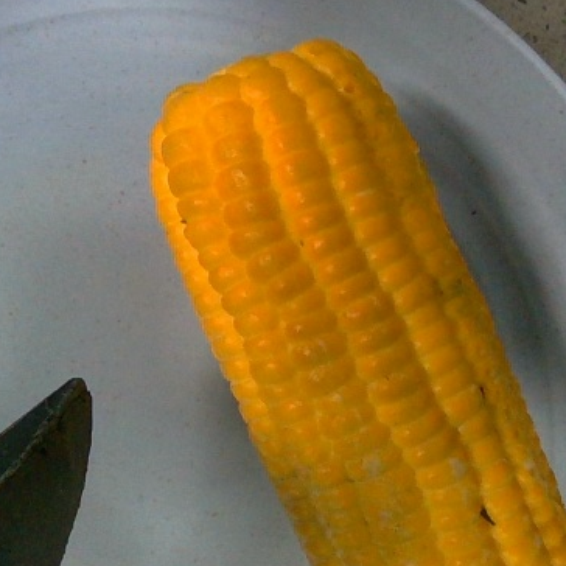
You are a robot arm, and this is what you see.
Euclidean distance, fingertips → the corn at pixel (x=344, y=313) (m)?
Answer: 0.014 metres
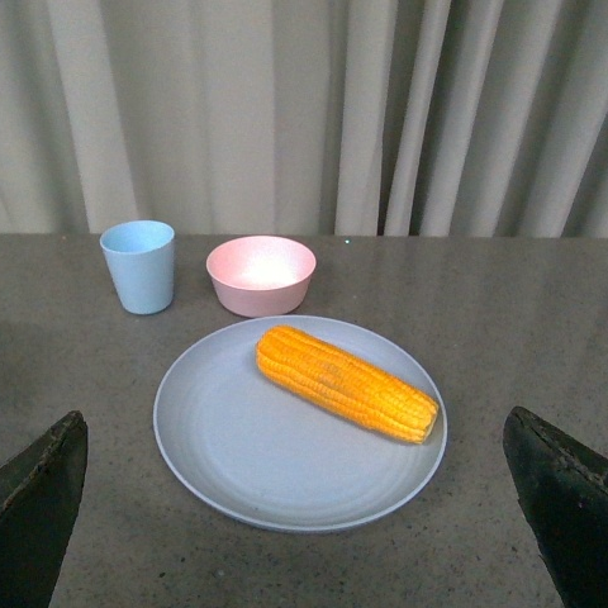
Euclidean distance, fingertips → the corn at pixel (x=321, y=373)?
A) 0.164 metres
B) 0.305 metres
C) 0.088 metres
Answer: B
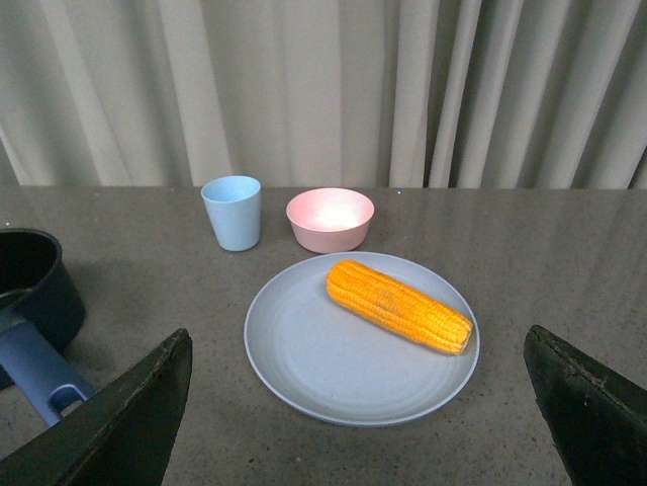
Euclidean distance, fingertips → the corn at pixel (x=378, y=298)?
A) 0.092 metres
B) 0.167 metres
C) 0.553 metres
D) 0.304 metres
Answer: D
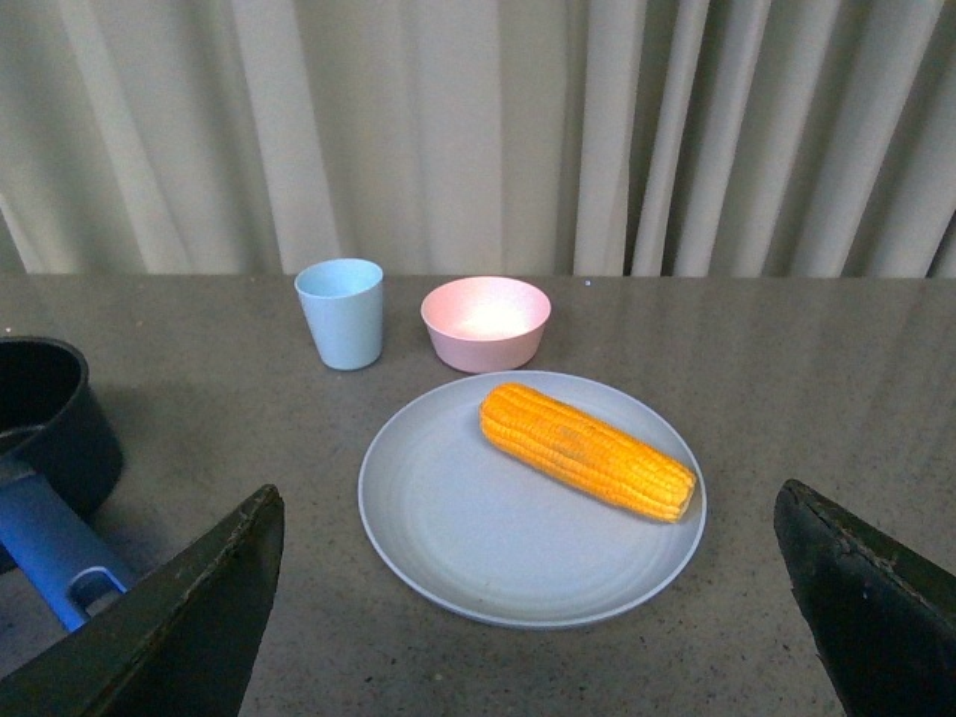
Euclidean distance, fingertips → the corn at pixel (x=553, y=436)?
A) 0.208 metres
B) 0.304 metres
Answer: B
